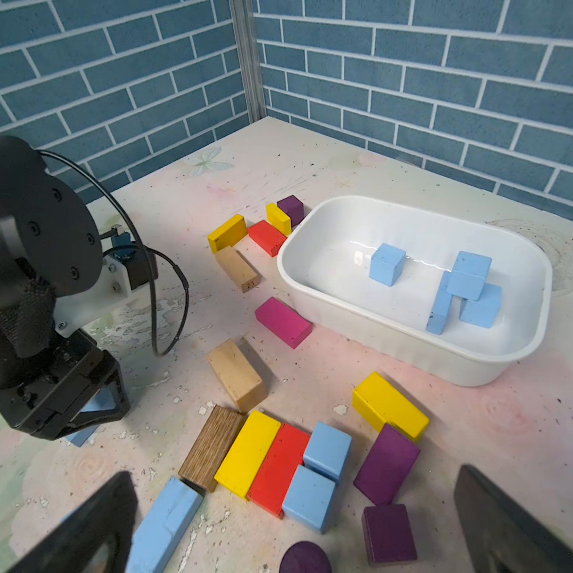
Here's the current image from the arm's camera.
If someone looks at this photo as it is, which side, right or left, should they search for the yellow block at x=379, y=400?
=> Right.
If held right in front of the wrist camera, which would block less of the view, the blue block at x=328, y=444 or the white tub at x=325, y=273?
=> The blue block.
